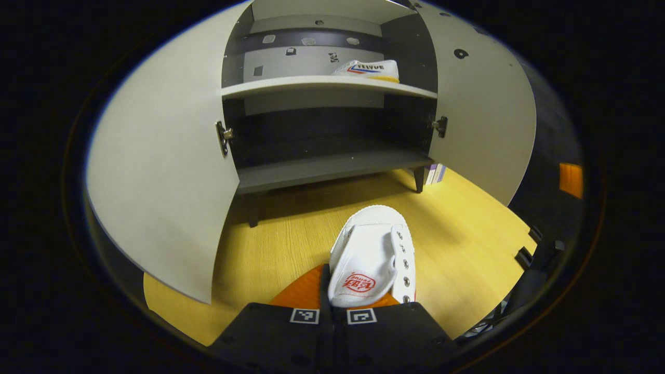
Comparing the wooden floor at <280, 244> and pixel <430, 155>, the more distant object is pixel <430, 155>.
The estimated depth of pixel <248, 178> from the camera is 291mm.
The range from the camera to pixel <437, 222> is 341mm.
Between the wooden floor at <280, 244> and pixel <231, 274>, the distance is 127mm.
